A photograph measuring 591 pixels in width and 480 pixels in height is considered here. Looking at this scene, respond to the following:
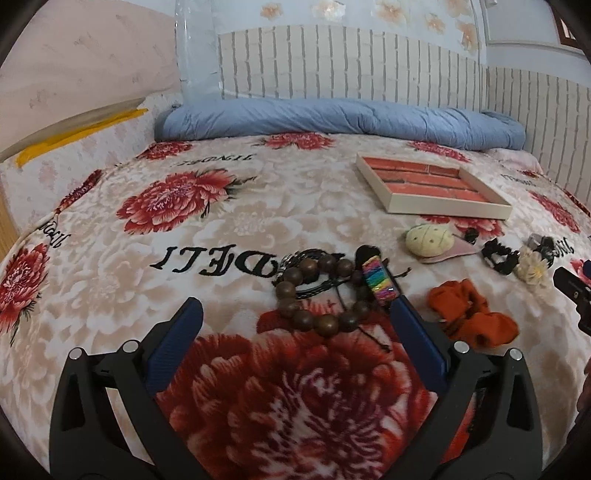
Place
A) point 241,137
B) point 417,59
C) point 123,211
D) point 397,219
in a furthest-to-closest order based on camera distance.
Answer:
point 417,59 > point 241,137 > point 123,211 > point 397,219

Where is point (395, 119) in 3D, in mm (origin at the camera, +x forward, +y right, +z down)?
(836, 438, -505)

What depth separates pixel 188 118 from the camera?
855 mm

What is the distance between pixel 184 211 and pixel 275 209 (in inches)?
6.34

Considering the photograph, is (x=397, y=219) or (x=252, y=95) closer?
(x=397, y=219)

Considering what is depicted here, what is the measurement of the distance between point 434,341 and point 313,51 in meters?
1.43

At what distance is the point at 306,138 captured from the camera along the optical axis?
2.538 feet

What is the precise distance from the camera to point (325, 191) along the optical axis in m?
0.41

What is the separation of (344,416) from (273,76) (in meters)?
1.43

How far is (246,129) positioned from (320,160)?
1.550 ft

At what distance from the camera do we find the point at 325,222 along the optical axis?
12.73 inches

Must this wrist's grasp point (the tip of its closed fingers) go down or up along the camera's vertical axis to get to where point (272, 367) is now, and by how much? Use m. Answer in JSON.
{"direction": "down", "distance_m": 0.065}

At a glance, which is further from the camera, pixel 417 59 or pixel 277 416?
pixel 417 59

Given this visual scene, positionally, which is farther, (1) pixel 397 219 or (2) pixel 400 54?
(2) pixel 400 54

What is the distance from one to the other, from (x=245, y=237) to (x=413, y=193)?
1.091ft

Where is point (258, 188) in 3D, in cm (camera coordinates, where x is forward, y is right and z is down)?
(42.2, -7.0, -8.7)

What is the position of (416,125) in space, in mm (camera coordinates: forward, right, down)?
(828, 536, -486)

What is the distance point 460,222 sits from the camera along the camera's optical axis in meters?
0.33

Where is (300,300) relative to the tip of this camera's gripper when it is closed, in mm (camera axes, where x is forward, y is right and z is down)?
(84, 6, 28)

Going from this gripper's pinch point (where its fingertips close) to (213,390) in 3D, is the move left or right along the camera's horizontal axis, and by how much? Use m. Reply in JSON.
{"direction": "left", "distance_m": 0.060}

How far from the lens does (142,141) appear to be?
2.574 ft

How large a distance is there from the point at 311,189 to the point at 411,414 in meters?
0.38

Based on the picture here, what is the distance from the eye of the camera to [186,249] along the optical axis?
0.28 metres

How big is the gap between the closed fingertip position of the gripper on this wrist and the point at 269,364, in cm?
7.0

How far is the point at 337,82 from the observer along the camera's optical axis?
1.10m

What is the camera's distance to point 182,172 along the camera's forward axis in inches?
21.39

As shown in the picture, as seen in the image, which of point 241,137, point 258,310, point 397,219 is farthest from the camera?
point 241,137
